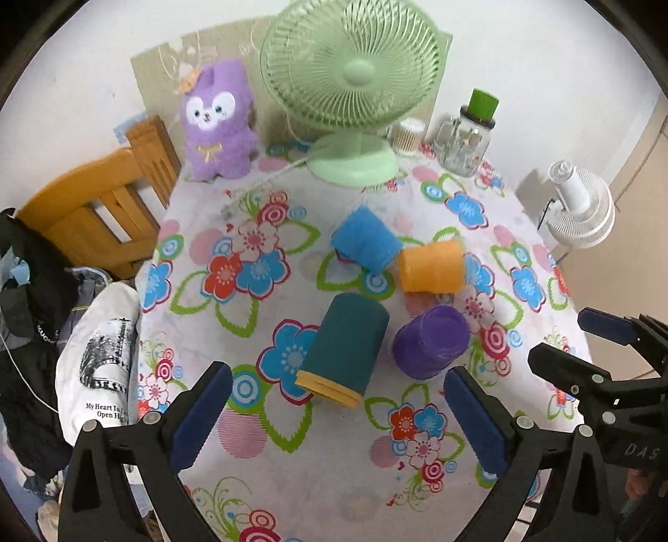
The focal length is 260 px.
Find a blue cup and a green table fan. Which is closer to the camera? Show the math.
Blue cup: at (365, 240), depth ≈ 29.6 cm
Green table fan: at (350, 75), depth ≈ 20.5 cm
Compare the depths: 20.5 < 29.6
Closer: green table fan
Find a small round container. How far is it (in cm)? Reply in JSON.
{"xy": [407, 134], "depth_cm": 42.7}
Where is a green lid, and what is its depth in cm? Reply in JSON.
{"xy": [483, 105], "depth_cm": 31.5}
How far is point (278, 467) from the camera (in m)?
0.225
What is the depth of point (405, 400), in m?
0.266
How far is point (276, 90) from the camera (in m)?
0.238
